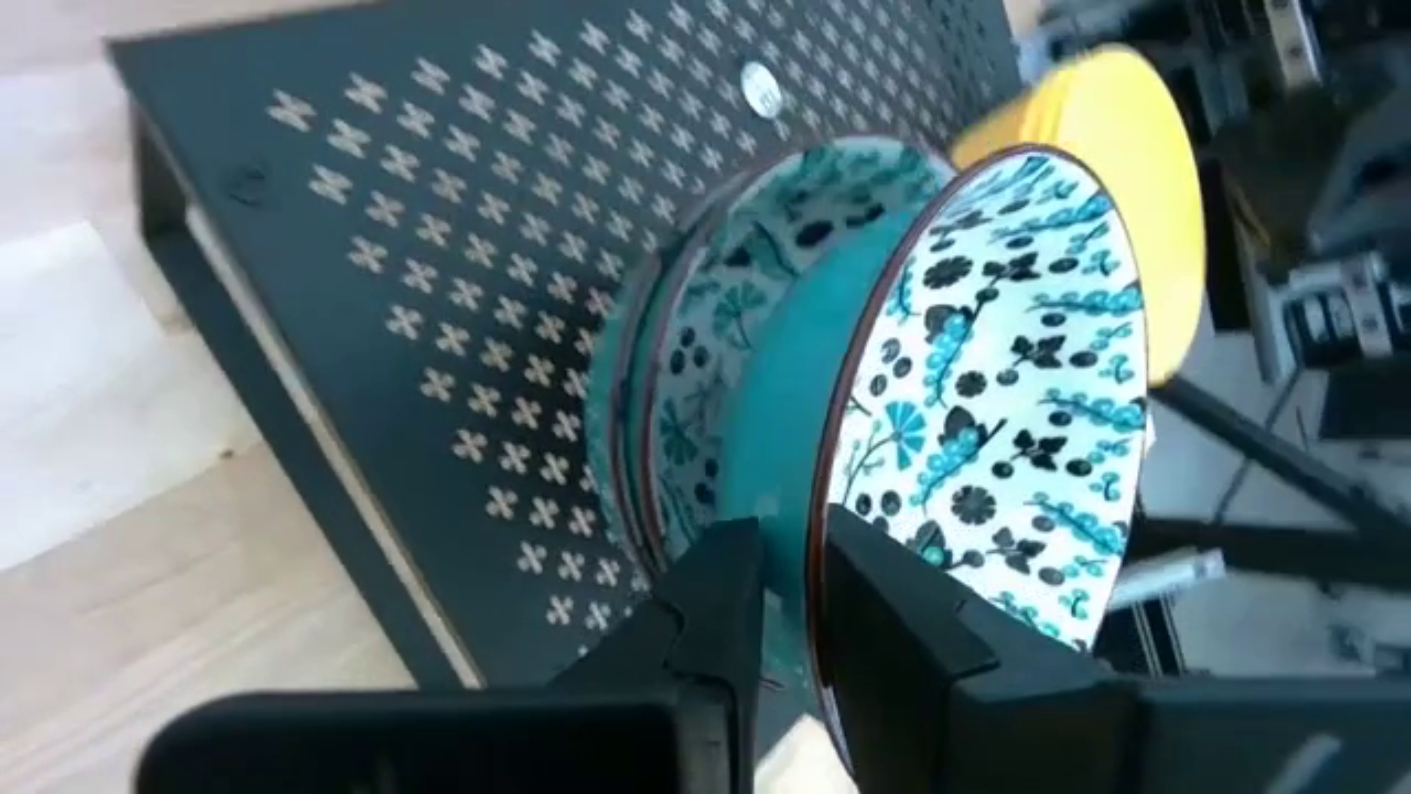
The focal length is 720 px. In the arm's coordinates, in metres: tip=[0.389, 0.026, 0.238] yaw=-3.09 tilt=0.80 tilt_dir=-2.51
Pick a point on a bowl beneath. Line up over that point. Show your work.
Bowl beneath: at (686, 376)
Spot straight below the gripper: (653, 513)
Error right in the picture ~ 0.004 m
Error up in the picture ~ 0.026 m
Picture right, in the arm's axes = (cos(yaw), sin(yaw)) = (cos(-3.09), sin(-3.09)) = (-0.999, -0.052)
Picture up, in the arm's axes = (-sin(yaw), cos(yaw)) = (0.052, -0.999)
Move = error right * picture right + error up * picture up = 0.004 * (-0.999, -0.052) + 0.026 * (0.052, -0.999) = (-0.003, -0.026) m
Goal = tip + move = (0.389, 0.026) + (-0.003, -0.026) = (0.386, 0.000) m
Length of the move = sqrt((-0.003)**2 + (-0.026)**2) = 0.026 m
Lined up before the move (within 0.02 m)? 0.026 >= 0.02, so no
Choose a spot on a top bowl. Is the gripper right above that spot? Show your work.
Top bowl: at (1004, 376)
Spot straight below the gripper: (653, 513)
Error right in the picture ~ 0.094 m
Error up in the picture ~ 0.030 m
Picture right, in the arm's axes = (cos(yaw), sin(yaw)) = (cos(-3.09), sin(-3.09)) = (-0.999, -0.052)
Picture up, in the arm's axes = (-sin(yaw), cos(yaw)) = (0.052, -0.999)
Move = error right * picture right + error up * picture up = 0.094 * (-0.999, -0.052) + 0.030 * (0.052, -0.999) = (-0.092, -0.035) m
Goal = tip + move = (0.389, 0.026) + (-0.092, -0.035) = (0.297, -0.009) m
Length of the move = sqrt((-0.092)**2 + (-0.035)**2) = 0.098 m
Lined up (within 0.02 m)? 0.098 >= 0.02, so no
